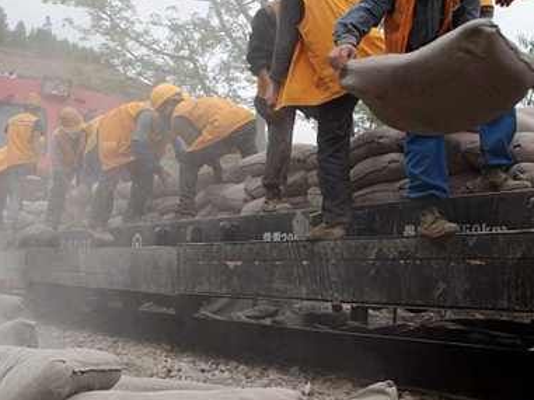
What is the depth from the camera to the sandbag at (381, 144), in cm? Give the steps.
Edge pixels: (349, 151), (405, 134)
True size across the line of sight ≈ 33.5 cm
Apparent size = √((405 - 349)² + (151 - 134)²) = 59 px
Focal length ≈ 750 px
Distance = focal length × true size / apparent size = 750 × 33.5 / 59 = 425.8 cm
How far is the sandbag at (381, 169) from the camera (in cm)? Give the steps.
Edge pixels: (350, 177), (404, 163)
True size across the line of sight ≈ 31.7 cm
Apparent size = √((404 - 350)² + (177 - 163)²) = 56 px
Distance = focal length × true size / apparent size = 750 × 31.7 / 56 = 424.6 cm
